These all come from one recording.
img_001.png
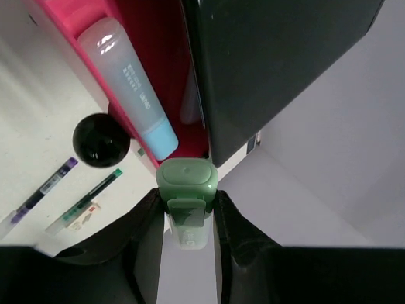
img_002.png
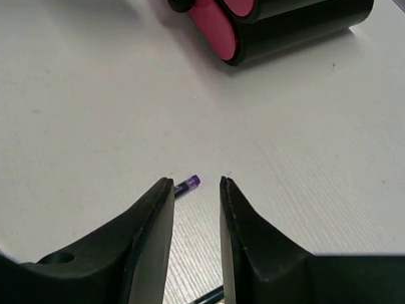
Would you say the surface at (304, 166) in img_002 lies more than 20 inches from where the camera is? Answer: No.
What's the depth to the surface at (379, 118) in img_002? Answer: 17.0 inches.
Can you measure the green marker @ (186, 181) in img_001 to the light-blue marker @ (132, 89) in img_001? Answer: 2.4 inches.
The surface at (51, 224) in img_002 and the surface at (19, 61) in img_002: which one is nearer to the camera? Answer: The surface at (51, 224) in img_002.
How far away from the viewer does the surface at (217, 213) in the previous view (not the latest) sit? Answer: 4.3 inches.
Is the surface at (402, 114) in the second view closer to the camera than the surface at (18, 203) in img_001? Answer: No.
